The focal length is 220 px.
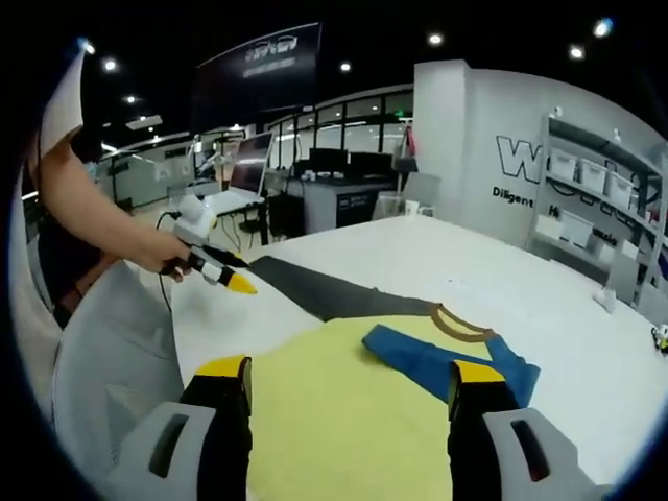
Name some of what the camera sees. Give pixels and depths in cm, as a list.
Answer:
- dark sleeve [324, 294]: 45.0 cm
- blue sleeve [428, 360]: 28.4 cm

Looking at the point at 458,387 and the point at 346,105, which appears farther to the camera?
the point at 346,105

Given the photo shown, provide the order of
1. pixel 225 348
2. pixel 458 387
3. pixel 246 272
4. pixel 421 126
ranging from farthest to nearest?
1. pixel 421 126
2. pixel 246 272
3. pixel 225 348
4. pixel 458 387

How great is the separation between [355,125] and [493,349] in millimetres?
4621

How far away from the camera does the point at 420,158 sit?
2.421m

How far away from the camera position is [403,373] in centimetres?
27.8

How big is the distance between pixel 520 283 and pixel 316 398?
641mm

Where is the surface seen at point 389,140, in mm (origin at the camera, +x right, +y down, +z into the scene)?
(763, -2153, 3459)

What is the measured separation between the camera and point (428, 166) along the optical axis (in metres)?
2.379

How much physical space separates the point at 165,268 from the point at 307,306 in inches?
10.98

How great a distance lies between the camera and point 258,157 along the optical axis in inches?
26.55

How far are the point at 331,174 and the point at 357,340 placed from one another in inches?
113.18

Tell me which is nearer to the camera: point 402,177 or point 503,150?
point 503,150

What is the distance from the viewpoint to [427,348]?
312mm

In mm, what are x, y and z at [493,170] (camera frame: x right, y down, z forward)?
(1704, -1061, 2008)

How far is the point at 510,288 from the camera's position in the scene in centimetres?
49.0

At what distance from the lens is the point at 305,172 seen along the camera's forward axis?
8.735 feet

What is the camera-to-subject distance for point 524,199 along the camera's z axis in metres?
1.826
